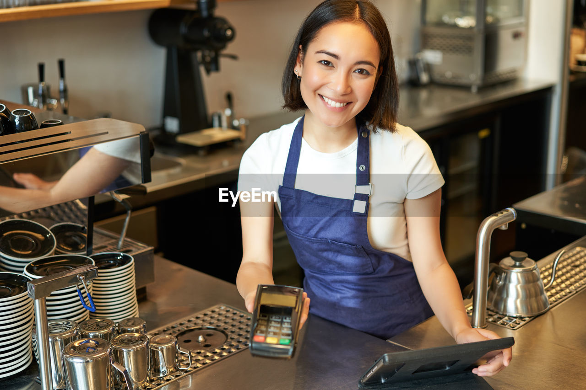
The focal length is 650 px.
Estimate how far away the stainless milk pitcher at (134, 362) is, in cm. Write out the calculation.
Opposite edges: (132, 332), (132, 388)
True span ~ 10.8 cm
Span in the image = 388 - 332 = 56 px
Depth = focal length * true span / span in the image = 650 * 10.8 / 56 = 125.4 cm
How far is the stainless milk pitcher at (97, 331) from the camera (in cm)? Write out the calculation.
Opposite edges: (79, 326), (116, 331)
True span ~ 7.5 cm
Span in the image = sqrt((116 - 79)**2 + (331 - 326)**2) = 37 px
Depth = focal length * true span / span in the image = 650 * 7.5 / 37 = 131.8 cm
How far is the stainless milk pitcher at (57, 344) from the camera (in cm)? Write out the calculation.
Opposite edges: (56, 319), (56, 388)
True span ~ 13.3 cm
Span in the image = 388 - 319 = 69 px
Depth = focal length * true span / span in the image = 650 * 13.3 / 69 = 125.3 cm
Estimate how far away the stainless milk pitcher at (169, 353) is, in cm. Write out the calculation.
Opposite edges: (162, 334), (162, 377)
True span ~ 8.7 cm
Span in the image = 377 - 334 = 43 px
Depth = focal length * true span / span in the image = 650 * 8.7 / 43 = 131.5 cm
